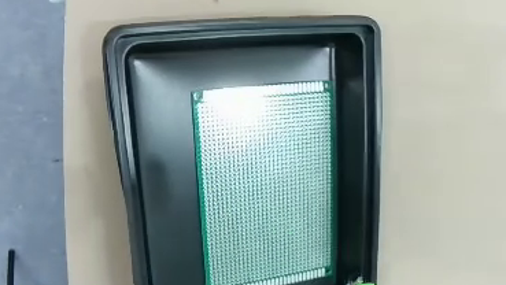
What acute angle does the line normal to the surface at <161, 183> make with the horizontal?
88°
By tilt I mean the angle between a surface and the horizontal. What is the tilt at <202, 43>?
71°
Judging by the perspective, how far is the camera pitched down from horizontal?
68°
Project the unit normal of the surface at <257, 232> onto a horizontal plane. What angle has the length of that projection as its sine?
1°
